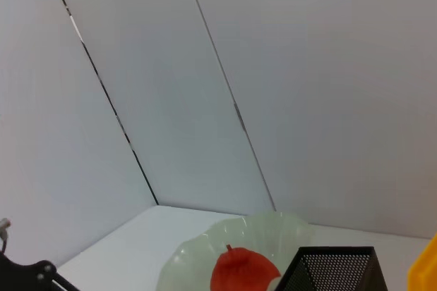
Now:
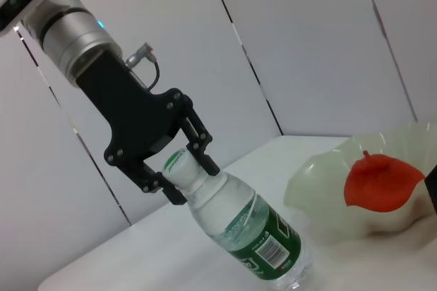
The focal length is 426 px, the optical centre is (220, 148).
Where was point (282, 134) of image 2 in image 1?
[157, 203]
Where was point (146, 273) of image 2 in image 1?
out of view
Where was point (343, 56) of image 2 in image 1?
[210, 141]
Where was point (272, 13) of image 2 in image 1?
[144, 94]
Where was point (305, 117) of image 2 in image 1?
[178, 190]
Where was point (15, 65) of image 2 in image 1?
out of view
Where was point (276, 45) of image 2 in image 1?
[149, 123]
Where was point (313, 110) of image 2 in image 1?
[185, 185]
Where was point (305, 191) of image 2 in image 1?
[175, 281]
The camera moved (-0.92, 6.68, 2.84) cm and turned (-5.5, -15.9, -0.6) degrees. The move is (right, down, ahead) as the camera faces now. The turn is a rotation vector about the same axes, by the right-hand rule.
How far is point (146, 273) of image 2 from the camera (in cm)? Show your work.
Same point in image 1: out of view, so can't triangulate
Depth by eye ~ 64.4 cm
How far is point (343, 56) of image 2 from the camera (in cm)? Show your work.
Same point in image 1: (210, 141)
Lens distortion: small
Without the rotation = (210, 141) rotated by (5.5, 15.9, 0.6) degrees = (331, 99)
Parallax in y = 99 - 56 = 43 px
Pixels from centre = 99 - 148 = -49 px
Depth = (focal length * move down - pixels from centre * move ahead) / parallax = (426 * 6.68 - (-49) * 2.84) / 43 = (2845.68 - (-139.16)) / 43 = 2984.84 / 43 = 69.4 cm
